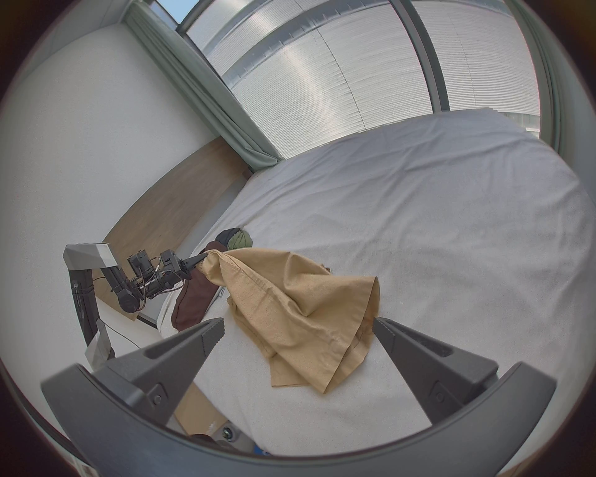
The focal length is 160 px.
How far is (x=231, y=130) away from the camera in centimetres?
108.7

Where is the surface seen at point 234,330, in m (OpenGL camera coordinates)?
(-0.172, -0.251, -0.388)

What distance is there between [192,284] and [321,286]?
0.567m

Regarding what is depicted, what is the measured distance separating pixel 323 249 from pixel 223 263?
259 mm

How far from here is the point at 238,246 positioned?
606mm

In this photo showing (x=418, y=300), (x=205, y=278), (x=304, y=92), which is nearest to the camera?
(x=418, y=300)

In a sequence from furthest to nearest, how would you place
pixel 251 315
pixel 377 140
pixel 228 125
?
pixel 228 125, pixel 377 140, pixel 251 315

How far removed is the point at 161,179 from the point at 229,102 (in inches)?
29.90

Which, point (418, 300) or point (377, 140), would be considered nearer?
point (418, 300)

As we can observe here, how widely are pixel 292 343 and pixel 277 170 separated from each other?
112.5cm

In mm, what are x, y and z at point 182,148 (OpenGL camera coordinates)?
(-886, 694, -972)

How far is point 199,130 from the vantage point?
1.096 metres

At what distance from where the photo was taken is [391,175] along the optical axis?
46.0 cm

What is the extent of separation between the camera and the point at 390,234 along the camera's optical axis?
0.333 m

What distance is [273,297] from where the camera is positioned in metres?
0.309

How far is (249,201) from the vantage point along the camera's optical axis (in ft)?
3.162

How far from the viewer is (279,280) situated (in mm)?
328

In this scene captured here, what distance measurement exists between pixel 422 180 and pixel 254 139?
49.41 inches

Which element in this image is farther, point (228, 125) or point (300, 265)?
point (228, 125)

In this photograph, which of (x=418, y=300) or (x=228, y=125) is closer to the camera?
(x=418, y=300)

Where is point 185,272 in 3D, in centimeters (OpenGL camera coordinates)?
(-29.8, -9.0, -37.2)

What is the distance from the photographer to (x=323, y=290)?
0.845 ft

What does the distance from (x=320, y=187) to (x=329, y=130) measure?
77.7 centimetres
